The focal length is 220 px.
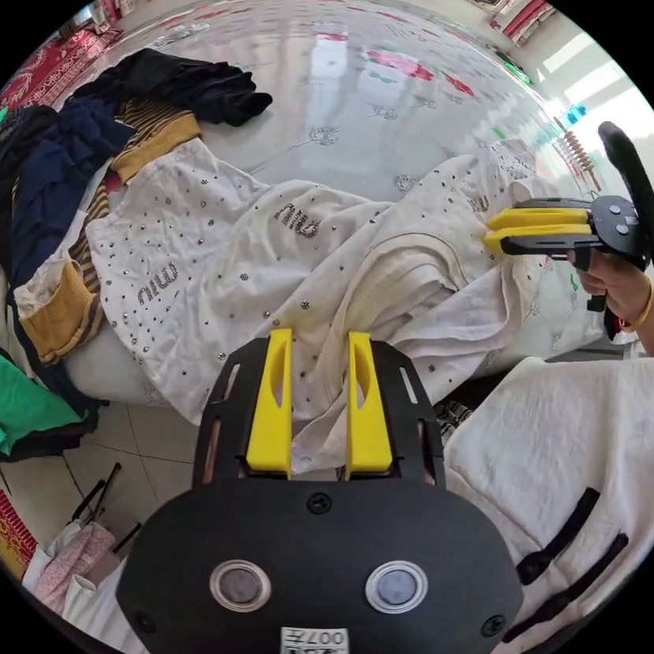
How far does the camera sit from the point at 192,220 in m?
0.20

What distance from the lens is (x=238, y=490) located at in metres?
0.05

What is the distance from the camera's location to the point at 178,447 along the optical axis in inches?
40.56

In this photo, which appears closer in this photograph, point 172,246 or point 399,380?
point 399,380

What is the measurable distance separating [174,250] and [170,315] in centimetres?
7.1

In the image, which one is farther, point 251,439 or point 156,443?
point 156,443

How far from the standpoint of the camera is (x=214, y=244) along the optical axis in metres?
0.20

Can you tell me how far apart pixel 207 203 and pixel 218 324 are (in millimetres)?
138

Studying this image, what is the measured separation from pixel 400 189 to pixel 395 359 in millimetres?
225

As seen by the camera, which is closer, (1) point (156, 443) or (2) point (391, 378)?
(2) point (391, 378)

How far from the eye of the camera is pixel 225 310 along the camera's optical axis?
0.625 feet

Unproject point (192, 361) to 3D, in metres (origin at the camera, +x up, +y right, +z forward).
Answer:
(-0.033, -0.129, 0.187)

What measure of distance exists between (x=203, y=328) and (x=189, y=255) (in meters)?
0.08

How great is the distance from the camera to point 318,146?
219 millimetres

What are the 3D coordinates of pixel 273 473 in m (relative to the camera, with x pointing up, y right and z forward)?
(-0.046, -0.017, 0.059)

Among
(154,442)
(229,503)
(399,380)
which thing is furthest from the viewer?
(154,442)

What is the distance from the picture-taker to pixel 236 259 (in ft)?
0.64

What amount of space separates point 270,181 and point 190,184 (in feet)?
0.31

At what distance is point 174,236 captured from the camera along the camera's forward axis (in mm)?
195

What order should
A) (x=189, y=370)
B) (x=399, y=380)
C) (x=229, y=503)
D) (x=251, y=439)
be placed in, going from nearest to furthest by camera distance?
(x=229, y=503)
(x=251, y=439)
(x=399, y=380)
(x=189, y=370)

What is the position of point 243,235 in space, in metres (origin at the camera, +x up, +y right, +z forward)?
(0.088, -0.080, 0.193)

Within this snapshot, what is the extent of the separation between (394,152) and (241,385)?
0.32 meters

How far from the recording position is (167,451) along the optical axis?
101.5 cm
